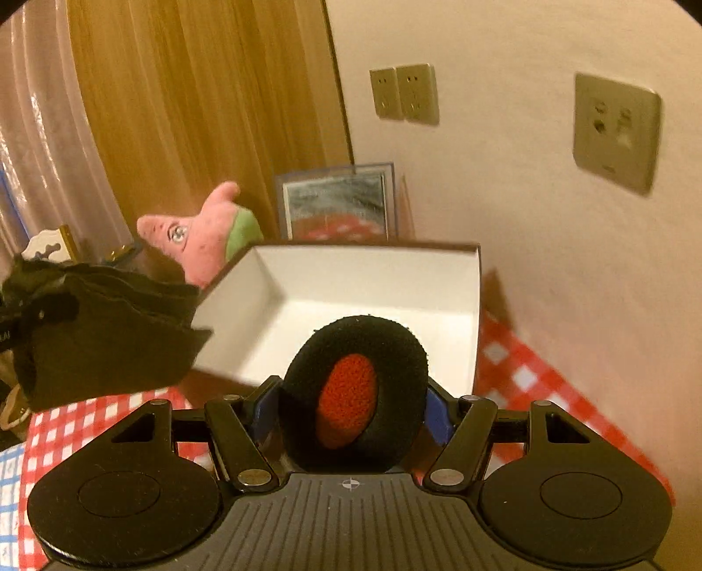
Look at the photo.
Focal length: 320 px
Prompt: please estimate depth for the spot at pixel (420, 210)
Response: Around 529 mm

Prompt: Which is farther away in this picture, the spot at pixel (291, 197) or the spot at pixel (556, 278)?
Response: The spot at pixel (291, 197)

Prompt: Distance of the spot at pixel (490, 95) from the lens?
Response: Around 284 mm

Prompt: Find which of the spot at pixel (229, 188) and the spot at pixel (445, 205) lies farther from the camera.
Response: The spot at pixel (229, 188)

